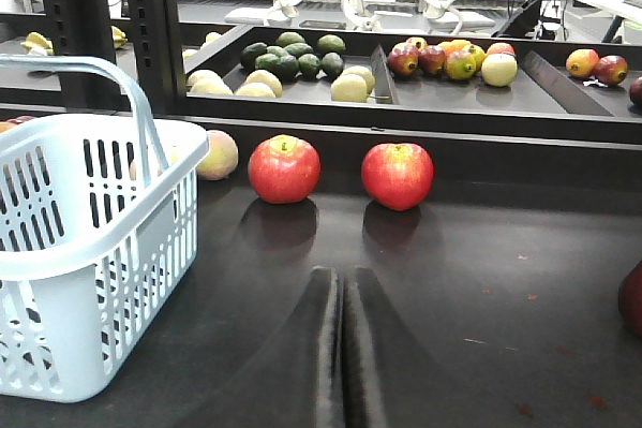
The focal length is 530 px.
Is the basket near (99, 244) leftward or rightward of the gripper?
Measured against the claw, the basket near (99, 244) lies left.
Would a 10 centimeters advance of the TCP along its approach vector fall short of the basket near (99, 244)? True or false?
True
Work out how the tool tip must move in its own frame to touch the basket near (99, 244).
In the gripper frame, the offset from the fingertips to the basket near (99, 244) is 15.9 centimeters to the left, 10.0 centimeters down and 21.8 centimeters forward.
